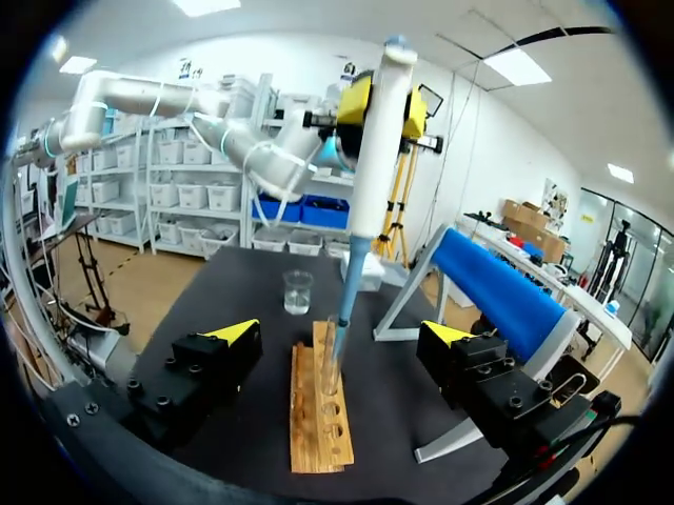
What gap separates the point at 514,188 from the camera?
2602mm

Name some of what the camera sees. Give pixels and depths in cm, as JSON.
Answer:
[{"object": "test tube", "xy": [332, 368], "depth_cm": 21.1}]

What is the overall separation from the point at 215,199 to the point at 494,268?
81.29 inches

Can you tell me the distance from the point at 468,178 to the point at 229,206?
2.791 metres

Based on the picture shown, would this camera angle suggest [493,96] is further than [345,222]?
Yes

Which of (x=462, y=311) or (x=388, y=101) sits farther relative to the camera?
(x=462, y=311)

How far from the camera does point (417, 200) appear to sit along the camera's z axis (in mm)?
2494

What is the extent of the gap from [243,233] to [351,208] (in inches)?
75.97

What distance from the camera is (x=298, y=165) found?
1.181 feet

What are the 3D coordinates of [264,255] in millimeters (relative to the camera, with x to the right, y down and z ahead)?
(-266, 31, 740)

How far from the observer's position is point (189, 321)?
0.376 metres

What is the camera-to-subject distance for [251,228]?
6.106ft

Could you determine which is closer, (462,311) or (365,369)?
(365,369)

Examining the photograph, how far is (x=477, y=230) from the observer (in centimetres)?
198.6

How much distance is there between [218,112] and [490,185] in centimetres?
323.7

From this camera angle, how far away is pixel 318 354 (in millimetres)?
293

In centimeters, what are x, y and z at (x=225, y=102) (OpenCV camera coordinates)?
(-32.9, -40.8, 47.1)

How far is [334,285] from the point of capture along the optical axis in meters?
0.636
